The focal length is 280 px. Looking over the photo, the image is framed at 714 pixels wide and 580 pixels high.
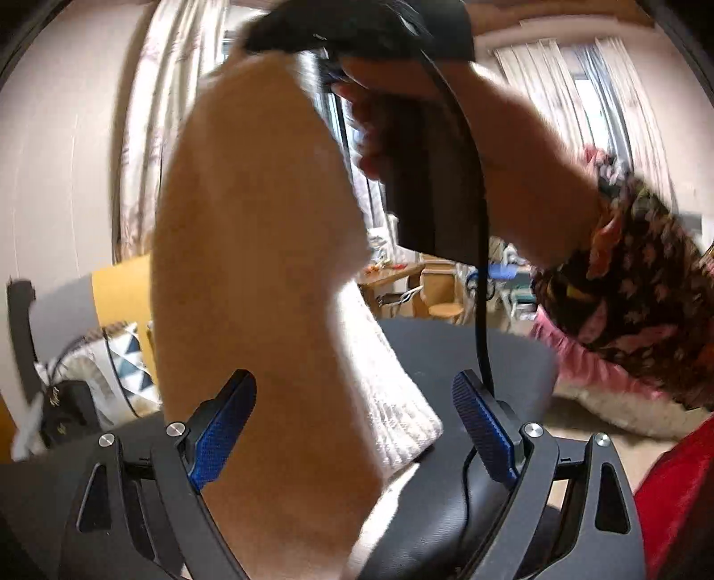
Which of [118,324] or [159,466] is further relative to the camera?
[118,324]

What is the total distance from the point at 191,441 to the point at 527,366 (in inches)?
20.62

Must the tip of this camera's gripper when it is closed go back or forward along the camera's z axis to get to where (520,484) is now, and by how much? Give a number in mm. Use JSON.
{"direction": "back", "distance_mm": 83}

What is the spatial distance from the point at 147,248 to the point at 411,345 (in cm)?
111.5

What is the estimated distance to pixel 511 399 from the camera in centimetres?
35.1

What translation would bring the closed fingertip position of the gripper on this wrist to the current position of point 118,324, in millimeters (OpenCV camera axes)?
(-818, 62, 561)

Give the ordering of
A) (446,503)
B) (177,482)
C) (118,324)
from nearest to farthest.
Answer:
(177,482) < (446,503) < (118,324)

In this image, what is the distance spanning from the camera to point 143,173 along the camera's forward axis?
0.836 metres

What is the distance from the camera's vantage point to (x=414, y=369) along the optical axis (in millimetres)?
490

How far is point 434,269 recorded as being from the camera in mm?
2094

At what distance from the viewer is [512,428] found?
0.070 m

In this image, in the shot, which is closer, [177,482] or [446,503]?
[177,482]

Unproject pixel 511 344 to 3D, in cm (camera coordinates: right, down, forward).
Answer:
(34.4, 10.3, 51.0)

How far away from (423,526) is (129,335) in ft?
3.177

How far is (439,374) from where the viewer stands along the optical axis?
45.3 centimetres

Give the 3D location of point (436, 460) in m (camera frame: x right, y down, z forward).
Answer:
(0.098, 0.191, 0.265)

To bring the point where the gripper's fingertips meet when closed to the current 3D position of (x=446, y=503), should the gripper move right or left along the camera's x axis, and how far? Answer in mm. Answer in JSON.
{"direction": "right", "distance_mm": 95}

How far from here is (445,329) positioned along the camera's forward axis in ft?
2.078

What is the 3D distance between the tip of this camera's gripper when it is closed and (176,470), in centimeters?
9.3

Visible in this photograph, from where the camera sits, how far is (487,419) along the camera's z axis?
0.261ft

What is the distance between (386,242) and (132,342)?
139.7 cm

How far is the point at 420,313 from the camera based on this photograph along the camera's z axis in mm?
1512

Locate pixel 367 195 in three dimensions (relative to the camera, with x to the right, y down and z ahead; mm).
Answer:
(95, -636, 1625)

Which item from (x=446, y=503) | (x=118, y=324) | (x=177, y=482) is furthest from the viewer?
(x=118, y=324)

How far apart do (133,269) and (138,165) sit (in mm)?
474

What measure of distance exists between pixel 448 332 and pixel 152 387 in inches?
37.44

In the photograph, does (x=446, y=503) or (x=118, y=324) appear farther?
(x=118, y=324)
